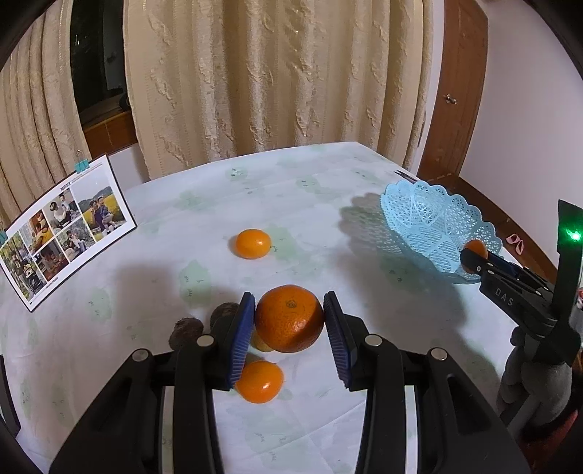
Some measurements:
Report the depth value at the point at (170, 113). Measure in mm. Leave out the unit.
498
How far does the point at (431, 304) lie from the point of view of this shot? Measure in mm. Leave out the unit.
230
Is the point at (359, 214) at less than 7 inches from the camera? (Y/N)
N
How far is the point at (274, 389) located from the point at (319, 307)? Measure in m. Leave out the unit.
0.099
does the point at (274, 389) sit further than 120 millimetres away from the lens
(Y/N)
Y
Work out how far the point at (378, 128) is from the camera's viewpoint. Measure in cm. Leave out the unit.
81.0
